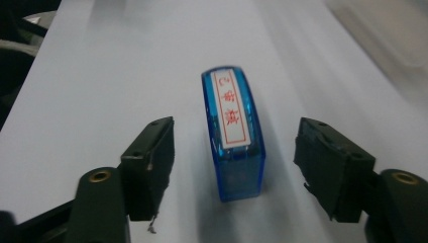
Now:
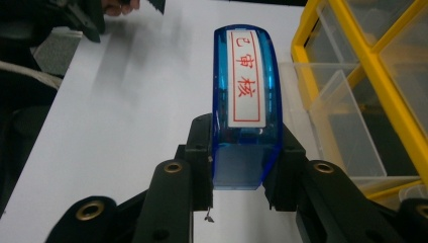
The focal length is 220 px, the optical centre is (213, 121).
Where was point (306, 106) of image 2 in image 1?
out of view
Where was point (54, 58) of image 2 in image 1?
hidden
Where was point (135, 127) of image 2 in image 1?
[151, 50]
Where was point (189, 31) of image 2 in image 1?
out of view
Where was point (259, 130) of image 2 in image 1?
moved
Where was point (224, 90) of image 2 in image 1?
moved
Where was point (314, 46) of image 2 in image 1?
out of view
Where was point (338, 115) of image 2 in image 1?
out of view
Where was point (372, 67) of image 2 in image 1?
out of view
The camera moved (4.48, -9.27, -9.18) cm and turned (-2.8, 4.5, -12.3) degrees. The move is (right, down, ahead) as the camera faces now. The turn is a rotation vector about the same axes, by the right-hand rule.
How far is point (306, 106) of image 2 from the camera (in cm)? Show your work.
In image 1: out of view, so can't triangulate
Depth by eye ≈ 27.6 cm
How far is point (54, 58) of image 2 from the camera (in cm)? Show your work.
In image 1: hidden, so can't triangulate
Depth by eye ≈ 112.0 cm
